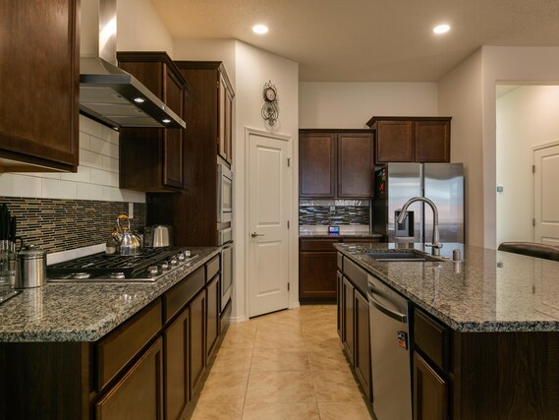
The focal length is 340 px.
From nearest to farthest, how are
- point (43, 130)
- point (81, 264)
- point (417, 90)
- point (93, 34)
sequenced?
point (43, 130) → point (81, 264) → point (93, 34) → point (417, 90)

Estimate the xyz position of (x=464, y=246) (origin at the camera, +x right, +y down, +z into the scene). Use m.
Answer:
(1.52, 0.30, 2.78)

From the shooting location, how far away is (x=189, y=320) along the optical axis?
1848 millimetres

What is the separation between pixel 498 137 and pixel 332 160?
338cm

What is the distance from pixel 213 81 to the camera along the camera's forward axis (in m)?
2.98

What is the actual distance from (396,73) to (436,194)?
6.01 ft

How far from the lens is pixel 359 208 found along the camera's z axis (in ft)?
16.2

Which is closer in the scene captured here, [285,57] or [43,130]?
[43,130]

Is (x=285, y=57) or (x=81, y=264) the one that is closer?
(x=81, y=264)

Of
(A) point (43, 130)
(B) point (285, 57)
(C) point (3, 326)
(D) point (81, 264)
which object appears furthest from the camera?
(B) point (285, 57)

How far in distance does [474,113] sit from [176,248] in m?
3.68

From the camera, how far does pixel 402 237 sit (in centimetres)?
411

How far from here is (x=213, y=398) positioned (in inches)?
86.5

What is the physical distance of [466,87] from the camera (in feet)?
13.9

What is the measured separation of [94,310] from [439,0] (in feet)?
11.8

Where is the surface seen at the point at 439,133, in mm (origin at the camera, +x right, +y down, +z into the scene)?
(2159, -1032, 4559)

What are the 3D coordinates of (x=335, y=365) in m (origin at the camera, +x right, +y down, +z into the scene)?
(0.44, 1.20, 2.63)

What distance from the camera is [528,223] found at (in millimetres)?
5055

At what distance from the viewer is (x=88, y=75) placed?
1.47 m

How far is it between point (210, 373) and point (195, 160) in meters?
1.71

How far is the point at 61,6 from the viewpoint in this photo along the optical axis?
1.25 meters

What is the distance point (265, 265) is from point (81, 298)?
283 centimetres
